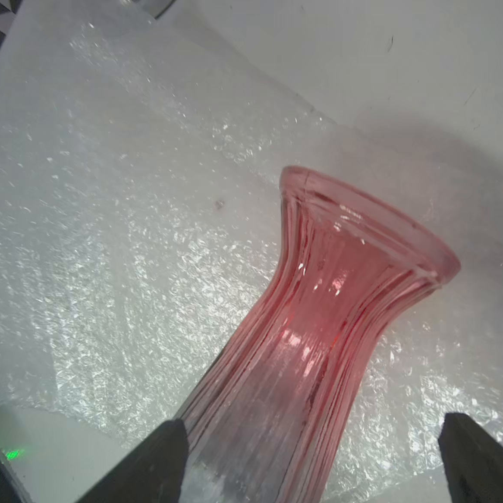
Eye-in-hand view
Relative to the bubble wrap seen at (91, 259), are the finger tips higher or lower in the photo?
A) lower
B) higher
A
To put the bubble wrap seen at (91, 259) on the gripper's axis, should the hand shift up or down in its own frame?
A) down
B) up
A
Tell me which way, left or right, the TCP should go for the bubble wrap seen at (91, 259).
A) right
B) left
B
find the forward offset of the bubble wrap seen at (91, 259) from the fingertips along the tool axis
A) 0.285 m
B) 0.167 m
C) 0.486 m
B
